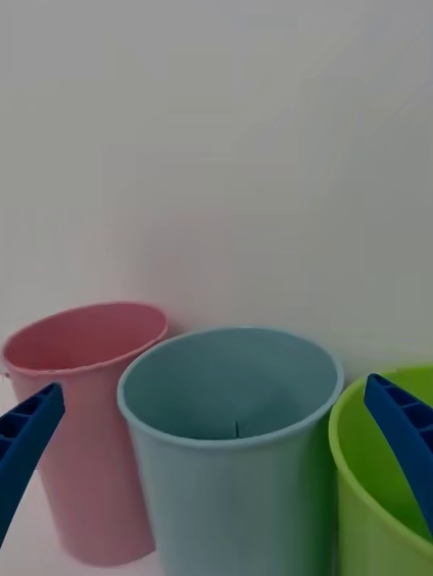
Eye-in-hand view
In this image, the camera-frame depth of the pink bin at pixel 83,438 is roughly 34.7 centimeters.
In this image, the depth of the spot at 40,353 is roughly 43.8 centimeters.
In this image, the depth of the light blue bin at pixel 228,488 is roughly 23.9 centimeters.
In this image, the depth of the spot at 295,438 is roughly 23.5 centimeters.
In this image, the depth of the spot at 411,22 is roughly 25.0 centimeters.
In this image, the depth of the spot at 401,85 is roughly 26.3 centimeters.
